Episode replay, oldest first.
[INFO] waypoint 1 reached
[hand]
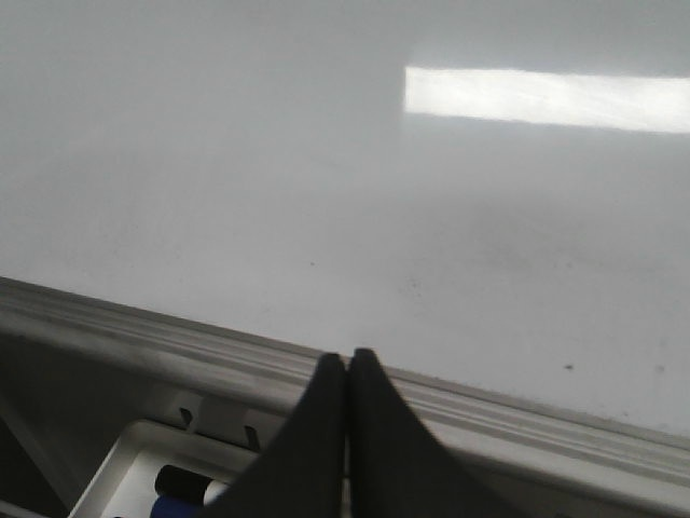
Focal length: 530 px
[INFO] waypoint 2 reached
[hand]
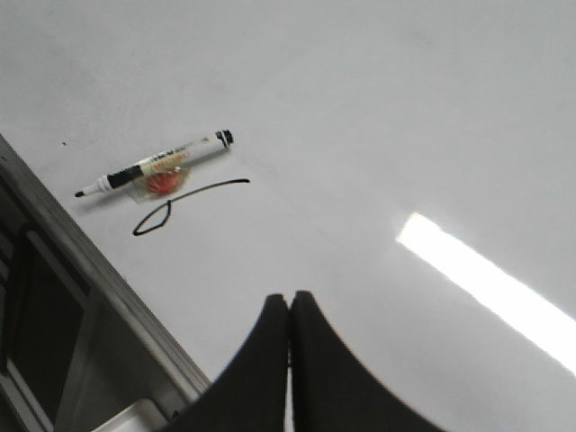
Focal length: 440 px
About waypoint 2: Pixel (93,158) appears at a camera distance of 16 inches.
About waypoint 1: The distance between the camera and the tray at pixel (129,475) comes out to 12 inches.
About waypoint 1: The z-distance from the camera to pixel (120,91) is 8 inches.
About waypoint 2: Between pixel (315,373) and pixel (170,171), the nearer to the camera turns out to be pixel (315,373).
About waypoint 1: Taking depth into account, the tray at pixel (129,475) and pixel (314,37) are 10 inches apart.
